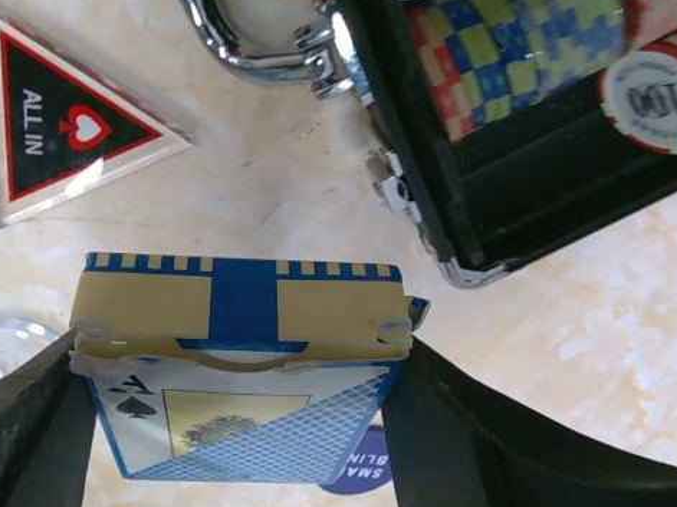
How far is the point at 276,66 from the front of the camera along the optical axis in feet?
0.564

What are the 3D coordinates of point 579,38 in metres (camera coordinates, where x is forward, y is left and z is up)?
(0.163, -0.060, 0.054)

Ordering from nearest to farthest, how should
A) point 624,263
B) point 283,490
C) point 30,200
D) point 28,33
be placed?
point 28,33, point 30,200, point 624,263, point 283,490

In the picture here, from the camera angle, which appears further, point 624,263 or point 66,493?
point 624,263

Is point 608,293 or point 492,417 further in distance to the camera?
point 608,293

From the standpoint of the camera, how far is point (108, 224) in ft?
0.681

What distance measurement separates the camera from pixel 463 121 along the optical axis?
0.169 m

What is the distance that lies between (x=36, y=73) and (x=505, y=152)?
0.156 metres

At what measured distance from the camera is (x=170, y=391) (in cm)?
12.3

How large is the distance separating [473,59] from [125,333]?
10.8 centimetres

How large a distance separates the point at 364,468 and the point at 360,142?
17.4 cm

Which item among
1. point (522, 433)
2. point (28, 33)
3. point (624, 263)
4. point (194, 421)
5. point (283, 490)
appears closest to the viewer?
point (522, 433)

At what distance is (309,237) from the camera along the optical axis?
0.762 ft

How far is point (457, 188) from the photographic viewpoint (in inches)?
7.31

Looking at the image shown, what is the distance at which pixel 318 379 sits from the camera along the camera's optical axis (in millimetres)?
123

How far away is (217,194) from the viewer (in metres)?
0.213

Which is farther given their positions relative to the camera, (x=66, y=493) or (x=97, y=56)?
(x=97, y=56)

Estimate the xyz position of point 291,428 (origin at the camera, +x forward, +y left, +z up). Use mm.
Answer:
(143, 11, -40)

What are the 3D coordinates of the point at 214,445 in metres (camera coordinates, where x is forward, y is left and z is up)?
(0.150, 0.030, -0.047)

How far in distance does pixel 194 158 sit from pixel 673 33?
0.149 m

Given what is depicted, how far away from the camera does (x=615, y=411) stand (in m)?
0.343

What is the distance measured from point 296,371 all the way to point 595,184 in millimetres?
146

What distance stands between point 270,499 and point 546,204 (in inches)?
7.78
